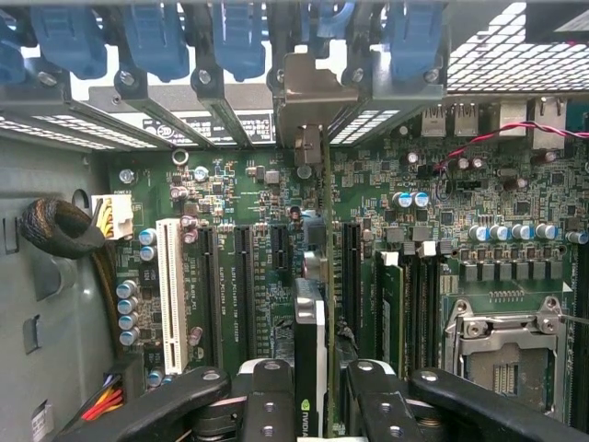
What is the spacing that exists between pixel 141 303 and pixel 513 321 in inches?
8.68

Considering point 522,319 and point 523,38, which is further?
point 522,319

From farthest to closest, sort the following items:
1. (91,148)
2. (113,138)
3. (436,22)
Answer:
(91,148) → (113,138) → (436,22)

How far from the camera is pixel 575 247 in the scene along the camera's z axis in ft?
0.710

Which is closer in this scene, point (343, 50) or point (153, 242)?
point (343, 50)

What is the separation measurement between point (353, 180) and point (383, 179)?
0.017 metres

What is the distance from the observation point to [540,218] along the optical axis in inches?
8.42

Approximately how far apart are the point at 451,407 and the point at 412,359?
0.134m

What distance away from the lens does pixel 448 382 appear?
9.7 cm

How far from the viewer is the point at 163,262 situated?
0.197 meters

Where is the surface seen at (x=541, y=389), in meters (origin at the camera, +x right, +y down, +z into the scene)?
(0.153, 0.101, 0.222)

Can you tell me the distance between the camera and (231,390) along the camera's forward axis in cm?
9.8

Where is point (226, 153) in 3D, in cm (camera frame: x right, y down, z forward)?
(-3.8, -4.1, 20.5)

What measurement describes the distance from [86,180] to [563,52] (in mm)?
216

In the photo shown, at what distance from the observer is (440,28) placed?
8.4 centimetres

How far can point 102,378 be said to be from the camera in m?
0.199

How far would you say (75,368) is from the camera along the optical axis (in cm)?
17.8

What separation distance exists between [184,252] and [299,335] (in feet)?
0.330

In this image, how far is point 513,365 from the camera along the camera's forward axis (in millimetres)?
219

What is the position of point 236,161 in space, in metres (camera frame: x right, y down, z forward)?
(-0.032, -0.036, 0.205)

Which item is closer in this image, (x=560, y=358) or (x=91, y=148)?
(x=91, y=148)

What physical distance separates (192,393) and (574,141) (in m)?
0.244

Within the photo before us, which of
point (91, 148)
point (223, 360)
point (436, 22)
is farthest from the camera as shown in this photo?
point (223, 360)
